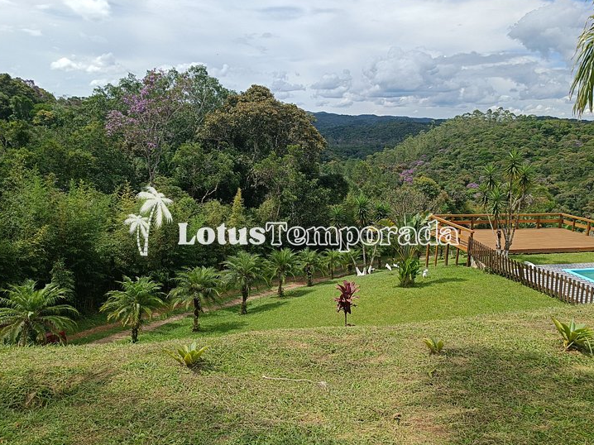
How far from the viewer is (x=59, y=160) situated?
59.0ft

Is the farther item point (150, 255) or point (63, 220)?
point (150, 255)

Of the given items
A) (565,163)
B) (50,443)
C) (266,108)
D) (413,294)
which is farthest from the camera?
(565,163)

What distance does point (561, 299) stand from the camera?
365 inches

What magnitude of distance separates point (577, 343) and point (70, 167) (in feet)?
64.6

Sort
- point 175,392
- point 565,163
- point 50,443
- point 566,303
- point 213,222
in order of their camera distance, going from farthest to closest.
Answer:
point 565,163
point 213,222
point 566,303
point 175,392
point 50,443

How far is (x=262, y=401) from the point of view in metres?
4.04

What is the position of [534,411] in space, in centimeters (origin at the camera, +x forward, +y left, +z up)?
(366, -214, -171)

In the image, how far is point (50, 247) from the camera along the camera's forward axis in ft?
40.5

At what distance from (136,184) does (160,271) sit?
319 inches

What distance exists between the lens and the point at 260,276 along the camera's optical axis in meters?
15.2

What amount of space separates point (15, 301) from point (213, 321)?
5.83m

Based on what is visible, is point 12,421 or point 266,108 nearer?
point 12,421

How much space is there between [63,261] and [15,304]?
4417 mm

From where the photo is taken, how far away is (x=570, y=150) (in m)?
34.0

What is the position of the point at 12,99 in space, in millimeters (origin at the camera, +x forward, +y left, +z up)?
(26465, 18823, 8140)

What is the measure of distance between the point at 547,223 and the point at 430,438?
20.5m

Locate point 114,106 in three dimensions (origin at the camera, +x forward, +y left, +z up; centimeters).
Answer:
(2488, 1133, 722)

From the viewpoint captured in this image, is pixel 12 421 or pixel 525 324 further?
pixel 525 324

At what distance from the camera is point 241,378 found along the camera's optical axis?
4596 millimetres

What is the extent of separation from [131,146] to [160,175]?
10.6 ft

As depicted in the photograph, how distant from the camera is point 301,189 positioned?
71.5 ft

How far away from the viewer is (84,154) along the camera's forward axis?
61.0 ft
